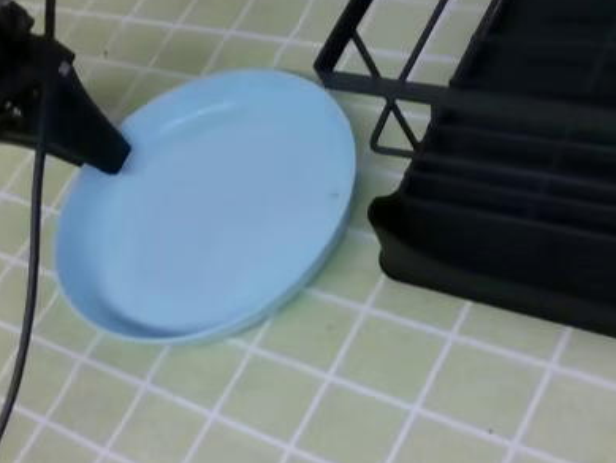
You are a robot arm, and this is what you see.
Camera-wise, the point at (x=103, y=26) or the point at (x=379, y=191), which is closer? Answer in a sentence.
The point at (x=379, y=191) is in front.
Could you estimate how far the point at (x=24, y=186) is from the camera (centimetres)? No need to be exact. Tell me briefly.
Roughly 59 cm.
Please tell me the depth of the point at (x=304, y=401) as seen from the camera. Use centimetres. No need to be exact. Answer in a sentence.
I'd say 45 cm.
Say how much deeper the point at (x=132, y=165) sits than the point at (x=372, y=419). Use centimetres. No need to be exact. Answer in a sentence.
The point at (x=132, y=165) is 13 cm farther back.
